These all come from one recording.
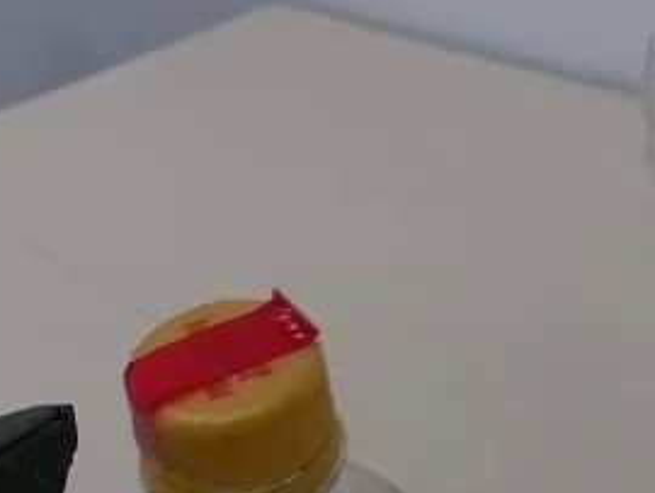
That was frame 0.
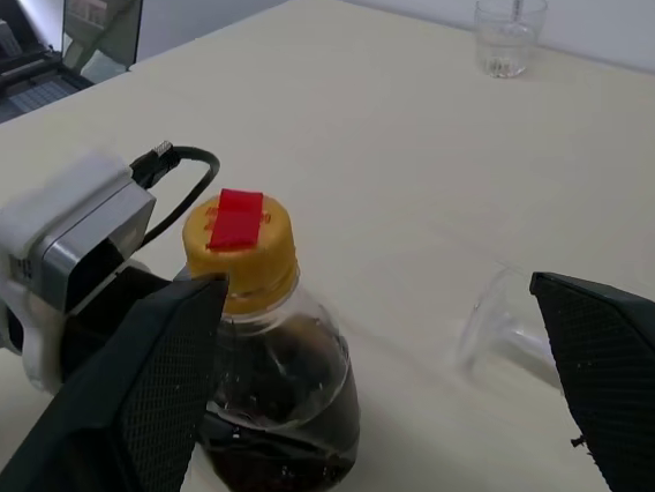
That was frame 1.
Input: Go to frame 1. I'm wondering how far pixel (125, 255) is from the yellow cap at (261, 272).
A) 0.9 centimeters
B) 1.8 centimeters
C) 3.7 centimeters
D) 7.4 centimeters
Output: D
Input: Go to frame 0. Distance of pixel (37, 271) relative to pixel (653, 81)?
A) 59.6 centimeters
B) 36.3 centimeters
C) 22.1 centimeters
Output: B
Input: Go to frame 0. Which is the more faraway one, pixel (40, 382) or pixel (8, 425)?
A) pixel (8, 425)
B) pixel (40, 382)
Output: B
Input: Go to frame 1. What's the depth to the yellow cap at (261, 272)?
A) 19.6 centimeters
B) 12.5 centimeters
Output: B
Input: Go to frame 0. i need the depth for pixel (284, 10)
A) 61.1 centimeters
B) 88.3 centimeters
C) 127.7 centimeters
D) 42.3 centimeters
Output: B
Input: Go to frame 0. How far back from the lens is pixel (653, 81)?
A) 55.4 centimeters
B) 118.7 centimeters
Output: A
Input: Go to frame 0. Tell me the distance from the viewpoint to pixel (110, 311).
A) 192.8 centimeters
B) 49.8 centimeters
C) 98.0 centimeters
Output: B
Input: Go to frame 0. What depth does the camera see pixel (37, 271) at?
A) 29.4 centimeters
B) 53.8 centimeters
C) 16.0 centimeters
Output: B
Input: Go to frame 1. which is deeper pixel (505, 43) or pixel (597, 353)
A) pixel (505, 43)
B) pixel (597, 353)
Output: A
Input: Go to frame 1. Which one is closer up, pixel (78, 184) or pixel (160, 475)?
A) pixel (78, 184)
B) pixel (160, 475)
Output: B
